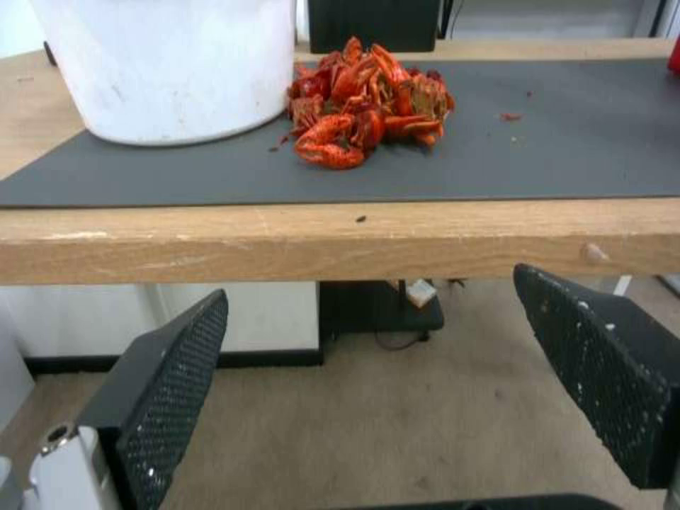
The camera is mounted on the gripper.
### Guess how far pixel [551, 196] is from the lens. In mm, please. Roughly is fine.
I'd estimate 205 millimeters.

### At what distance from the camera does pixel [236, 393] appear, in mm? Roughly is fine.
About 1064 millimeters from the camera.

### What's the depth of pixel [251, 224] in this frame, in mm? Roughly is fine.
185 millimeters, roughly.

